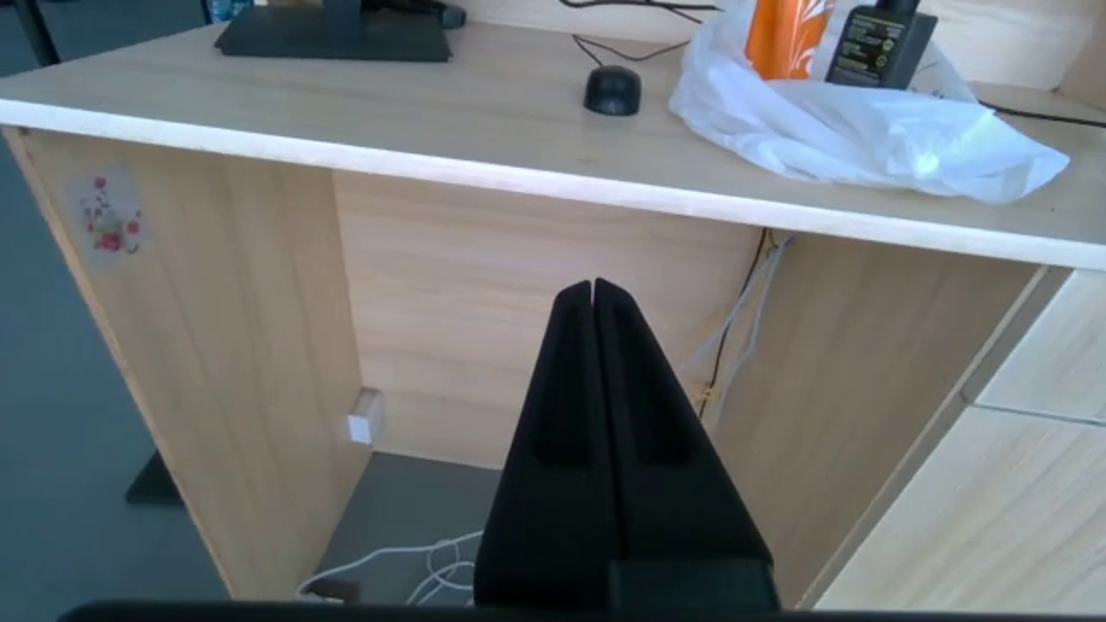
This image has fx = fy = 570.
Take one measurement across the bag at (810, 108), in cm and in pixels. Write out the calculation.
Real size ~ 25.6 cm
Edge pixels: (687, 52), (1011, 200)
Apparent size = sqrt((1011 - 687)**2 + (200 - 52)**2) = 356 px
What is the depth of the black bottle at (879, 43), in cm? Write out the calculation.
Real size ~ 6.6 cm
Edge pixels: (844, 30), (920, 58)
Apparent size = sqrt((920 - 844)**2 + (58 - 30)**2) = 81 px
Distance = focal length * real size / apparent size = 570 * 6.6 / 81 = 46.4 cm
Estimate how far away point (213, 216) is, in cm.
61.9
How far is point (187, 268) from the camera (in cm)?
59.4
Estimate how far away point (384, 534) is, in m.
1.11
